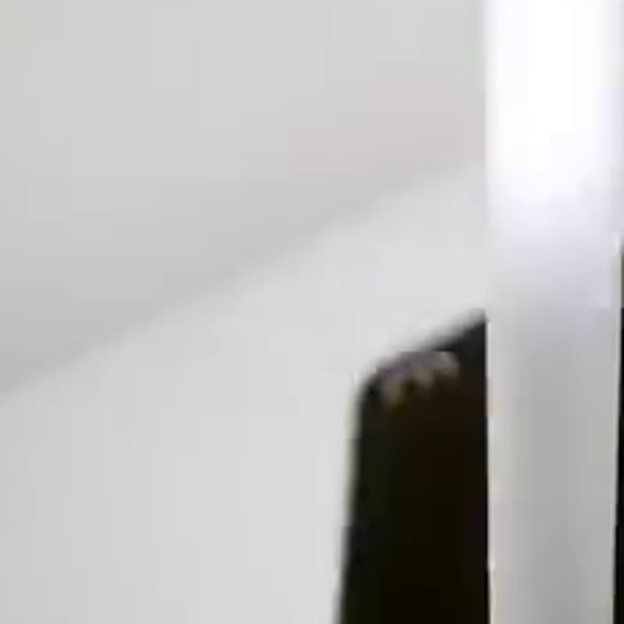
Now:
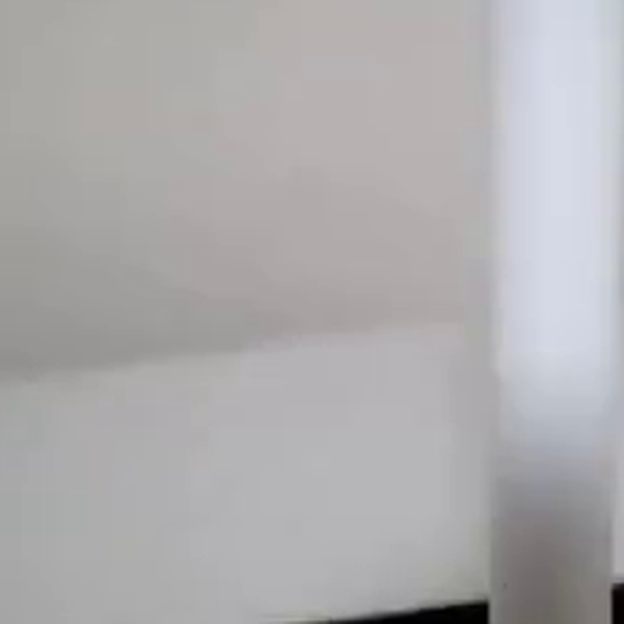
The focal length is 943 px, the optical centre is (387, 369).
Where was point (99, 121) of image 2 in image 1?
[275, 46]
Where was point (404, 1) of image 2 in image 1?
out of view
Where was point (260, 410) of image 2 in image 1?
[433, 207]
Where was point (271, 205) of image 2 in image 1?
[401, 67]
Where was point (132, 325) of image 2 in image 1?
[329, 180]
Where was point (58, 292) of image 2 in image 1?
[275, 172]
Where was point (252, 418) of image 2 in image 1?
[430, 214]
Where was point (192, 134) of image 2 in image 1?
[337, 35]
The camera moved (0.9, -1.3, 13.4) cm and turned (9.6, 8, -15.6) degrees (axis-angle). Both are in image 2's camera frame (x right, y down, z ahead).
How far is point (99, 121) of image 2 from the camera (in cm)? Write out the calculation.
Same point in image 1: (275, 46)
Lens distortion: small
Corrected for the turn = (275, 46) rotated by (-9.6, -8, 15.6) degrees = (217, 173)
Parallax in x = 217 - 99 = 118 px
Pixels from centre = 217 - 387 = -170 px
Depth = (focal length * move right - pixels from centre * move ahead) / parallax = (943 * 0.9 - (-170) * 13.4) / 118 = (848.7 - (-2278)) / 118 = 3126.7 / 118 = 26.5 cm
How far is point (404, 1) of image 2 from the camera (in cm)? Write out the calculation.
Same point in image 1: out of view, so can't triangulate
Depth by eye ~ 24.5 cm
